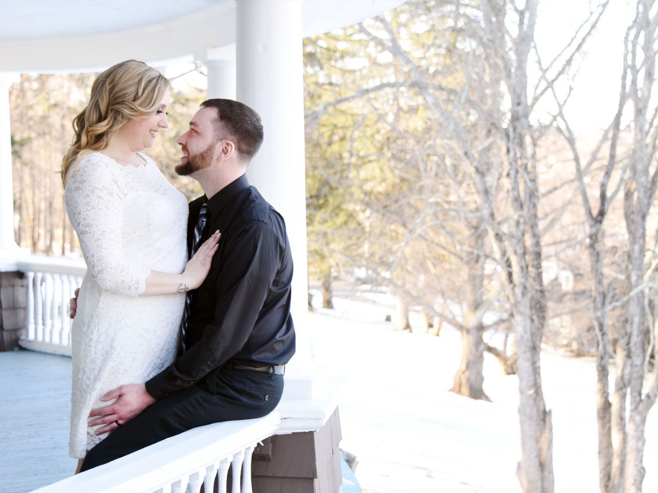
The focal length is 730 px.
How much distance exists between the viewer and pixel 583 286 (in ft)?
49.1

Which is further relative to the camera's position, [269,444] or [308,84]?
[308,84]

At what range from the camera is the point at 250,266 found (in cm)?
194

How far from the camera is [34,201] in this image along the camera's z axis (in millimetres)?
24651

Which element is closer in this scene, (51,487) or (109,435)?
(51,487)

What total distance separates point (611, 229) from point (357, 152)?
6224 mm

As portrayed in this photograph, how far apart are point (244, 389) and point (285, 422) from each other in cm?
50

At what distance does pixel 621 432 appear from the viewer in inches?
392

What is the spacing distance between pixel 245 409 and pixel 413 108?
14.3 m

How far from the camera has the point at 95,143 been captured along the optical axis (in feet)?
6.60

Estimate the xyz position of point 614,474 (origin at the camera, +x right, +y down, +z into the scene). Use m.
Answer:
(3.90, 3.11, 9.90)

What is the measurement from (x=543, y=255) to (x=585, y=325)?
2.64 meters

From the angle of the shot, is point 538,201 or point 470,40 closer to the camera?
point 538,201

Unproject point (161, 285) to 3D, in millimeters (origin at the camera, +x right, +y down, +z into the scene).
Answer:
(-452, 105, 1978)

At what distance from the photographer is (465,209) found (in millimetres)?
13093

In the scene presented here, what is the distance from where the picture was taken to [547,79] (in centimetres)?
1002

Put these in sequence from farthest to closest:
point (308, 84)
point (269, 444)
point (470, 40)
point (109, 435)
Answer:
point (308, 84)
point (470, 40)
point (269, 444)
point (109, 435)

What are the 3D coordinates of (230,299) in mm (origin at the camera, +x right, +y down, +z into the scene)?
(-261, 141, 1934)

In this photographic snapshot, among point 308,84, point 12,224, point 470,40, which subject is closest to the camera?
point 12,224

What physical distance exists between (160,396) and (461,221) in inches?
529

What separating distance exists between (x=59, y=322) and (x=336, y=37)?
1192 cm

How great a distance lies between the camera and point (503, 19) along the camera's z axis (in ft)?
34.2

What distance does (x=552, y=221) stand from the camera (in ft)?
40.1
